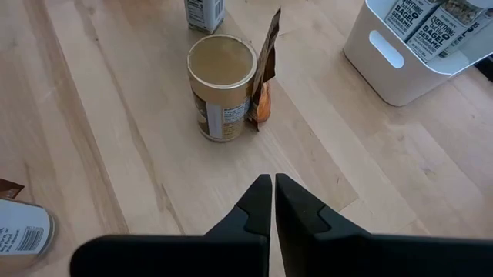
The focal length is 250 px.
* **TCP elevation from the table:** 16.8 cm
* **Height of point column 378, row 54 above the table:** 4.7 cm
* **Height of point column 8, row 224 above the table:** 6.3 cm
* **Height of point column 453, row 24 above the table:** 7.4 cm
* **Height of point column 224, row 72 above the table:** 10.6 cm
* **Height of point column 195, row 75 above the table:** 10.8 cm
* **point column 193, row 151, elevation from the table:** 0.0 cm
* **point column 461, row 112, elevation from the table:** 0.0 cm
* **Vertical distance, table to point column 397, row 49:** 7.2 cm
